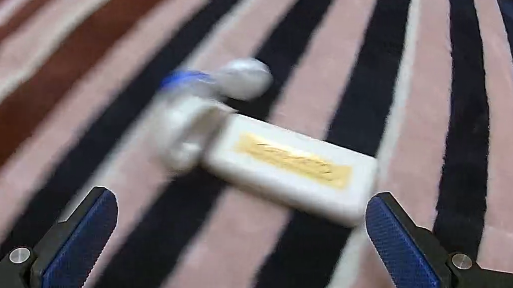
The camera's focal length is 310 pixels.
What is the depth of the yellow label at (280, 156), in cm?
14.8
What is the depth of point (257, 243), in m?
0.131
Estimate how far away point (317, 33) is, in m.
0.215
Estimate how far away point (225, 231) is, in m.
0.136
